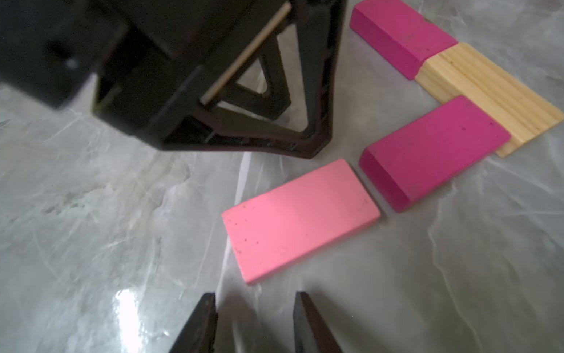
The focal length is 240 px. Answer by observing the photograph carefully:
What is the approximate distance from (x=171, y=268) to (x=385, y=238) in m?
0.10

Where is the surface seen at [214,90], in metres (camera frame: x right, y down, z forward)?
(-0.018, -0.021, 0.061)

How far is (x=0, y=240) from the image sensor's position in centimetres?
10.8

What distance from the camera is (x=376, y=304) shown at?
0.343ft

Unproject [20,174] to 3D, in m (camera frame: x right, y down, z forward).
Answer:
(-0.150, -0.001, 0.124)

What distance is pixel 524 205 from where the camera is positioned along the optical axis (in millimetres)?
124

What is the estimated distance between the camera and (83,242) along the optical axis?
0.360 feet

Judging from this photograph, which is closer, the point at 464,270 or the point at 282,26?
the point at 282,26

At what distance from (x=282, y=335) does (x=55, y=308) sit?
0.10 m

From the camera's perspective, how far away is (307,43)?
0.07 m

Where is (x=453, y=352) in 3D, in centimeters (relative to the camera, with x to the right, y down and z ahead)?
(6.2, 5.9, 9.9)

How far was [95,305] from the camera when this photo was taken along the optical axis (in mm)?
99

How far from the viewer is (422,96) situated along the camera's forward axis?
0.497 feet

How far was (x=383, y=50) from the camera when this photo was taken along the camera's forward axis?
16.2 cm

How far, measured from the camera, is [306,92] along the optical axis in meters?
0.09

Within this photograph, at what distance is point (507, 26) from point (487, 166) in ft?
0.37

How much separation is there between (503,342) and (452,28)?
172 millimetres

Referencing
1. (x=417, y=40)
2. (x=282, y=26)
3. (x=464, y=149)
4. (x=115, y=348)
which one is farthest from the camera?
(x=417, y=40)

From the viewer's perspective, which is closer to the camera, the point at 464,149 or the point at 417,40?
the point at 464,149

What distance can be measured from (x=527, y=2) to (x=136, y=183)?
28.6 cm

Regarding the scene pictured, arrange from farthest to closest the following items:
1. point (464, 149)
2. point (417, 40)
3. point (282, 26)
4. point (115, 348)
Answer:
point (417, 40) → point (464, 149) → point (115, 348) → point (282, 26)

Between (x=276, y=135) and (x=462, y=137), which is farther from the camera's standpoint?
(x=462, y=137)

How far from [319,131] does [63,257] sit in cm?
13.1
